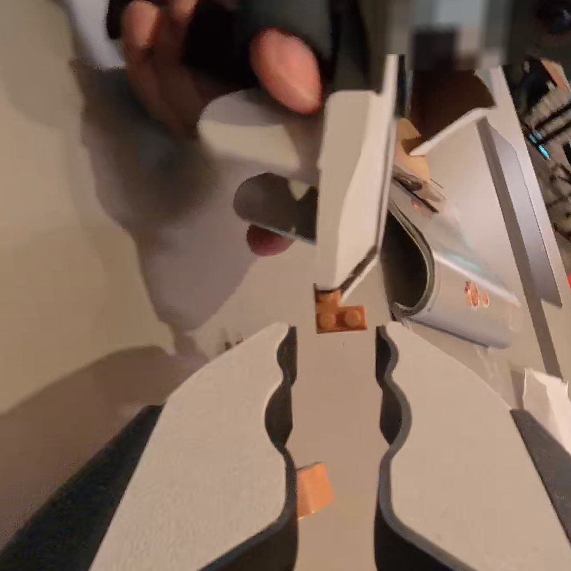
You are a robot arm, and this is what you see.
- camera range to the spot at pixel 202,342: 21 cm
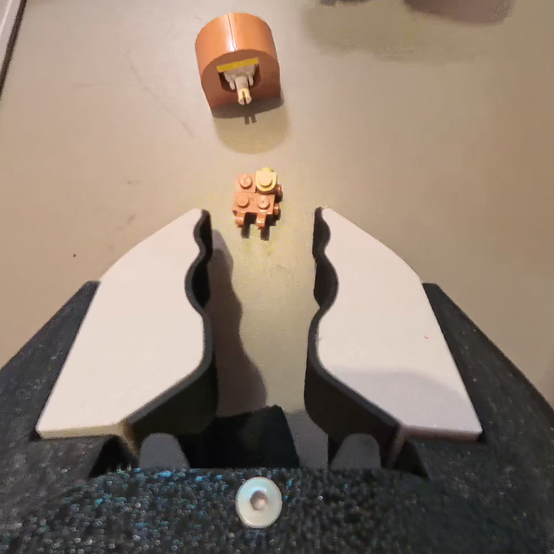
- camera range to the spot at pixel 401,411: 7 cm
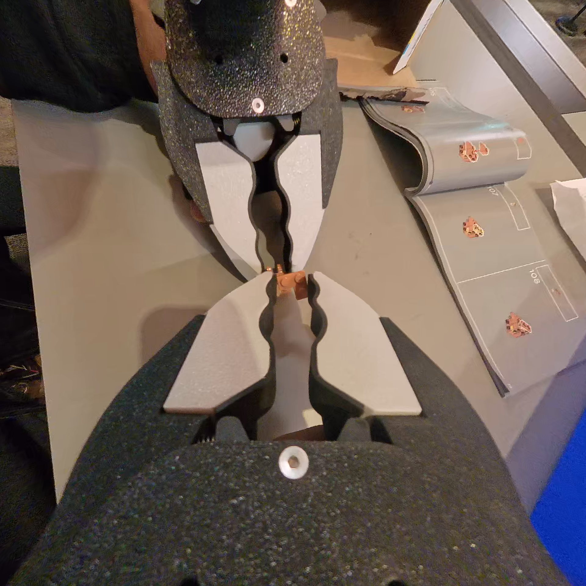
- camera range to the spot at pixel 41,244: 16 cm
